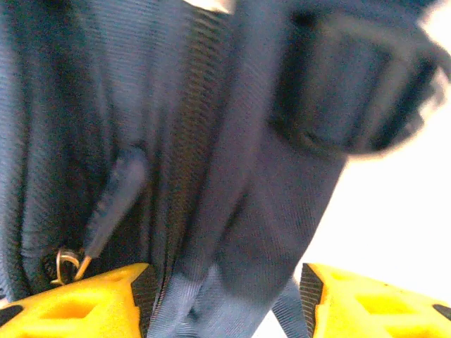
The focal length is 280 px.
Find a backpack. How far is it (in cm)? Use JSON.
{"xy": [180, 135], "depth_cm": 8.2}
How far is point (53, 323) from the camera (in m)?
0.058
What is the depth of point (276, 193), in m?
0.094
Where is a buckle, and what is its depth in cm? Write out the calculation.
Position in the image: (367, 77)
Edges: (353, 153), (379, 23)
Apparent span = √((379 − 353)² + (153 − 23)²) = 133 px
True span ≈ 4.0 cm
Distance = focal length × true span / apparent span = 280 × 4.0 / 133 = 8.4 cm
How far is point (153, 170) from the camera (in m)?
0.085
